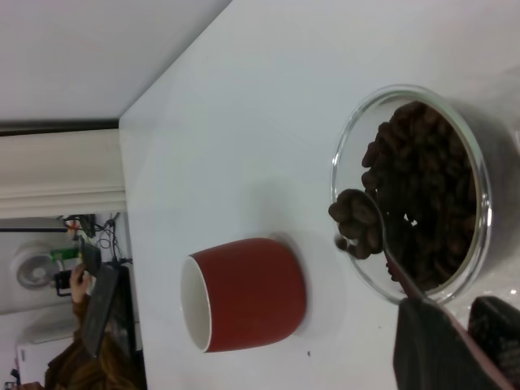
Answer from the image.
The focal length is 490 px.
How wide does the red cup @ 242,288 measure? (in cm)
11 cm

